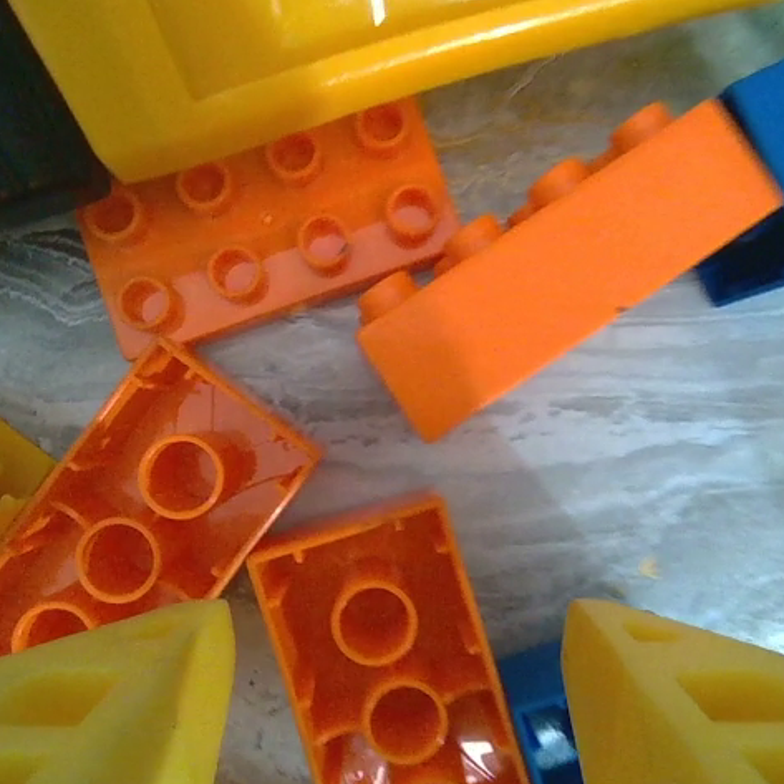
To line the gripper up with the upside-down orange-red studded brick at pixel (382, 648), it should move 0.2 cm left and 0.8 cm down.
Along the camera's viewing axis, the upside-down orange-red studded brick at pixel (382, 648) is 10.1 cm out.
